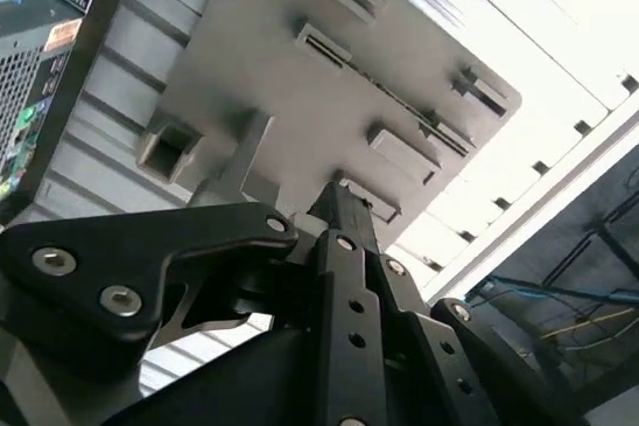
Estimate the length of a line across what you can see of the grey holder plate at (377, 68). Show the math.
Physical size ≈ 21.5 cm
Edges: (203, 19), (429, 202)
Size in pixels = √((429 − 203)² + (202 − 19)²) = 291 px
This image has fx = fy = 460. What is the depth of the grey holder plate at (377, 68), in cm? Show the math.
Depth = focal length × physical size / size in pixels = 460 × 21.5 / 291 = 34.0 cm
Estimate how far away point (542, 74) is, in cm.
32.3
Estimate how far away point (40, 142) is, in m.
0.344
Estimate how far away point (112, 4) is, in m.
0.294
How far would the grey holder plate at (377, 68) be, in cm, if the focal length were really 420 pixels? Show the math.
Depth = focal length × physical size / size in pixels = 420 × 21.5 / 291 = 31.0 cm
